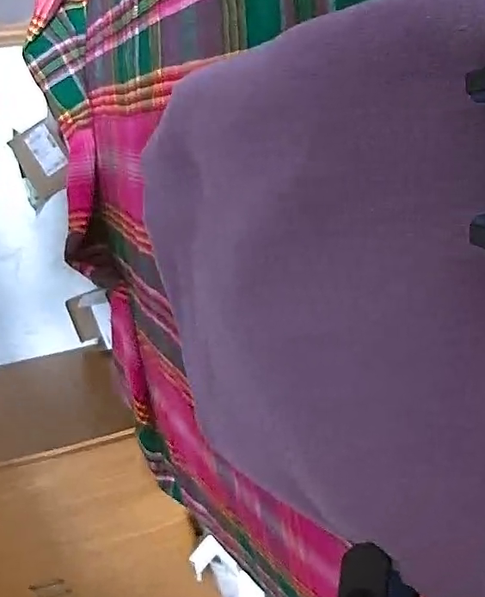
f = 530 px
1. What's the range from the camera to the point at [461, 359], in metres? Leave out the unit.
0.142
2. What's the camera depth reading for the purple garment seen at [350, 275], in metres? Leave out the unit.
0.164
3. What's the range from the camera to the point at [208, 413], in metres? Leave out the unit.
0.301
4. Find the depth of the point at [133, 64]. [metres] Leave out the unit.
0.445
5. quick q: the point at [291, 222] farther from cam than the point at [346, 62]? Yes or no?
yes
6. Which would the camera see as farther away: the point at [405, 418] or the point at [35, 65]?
point at [35, 65]
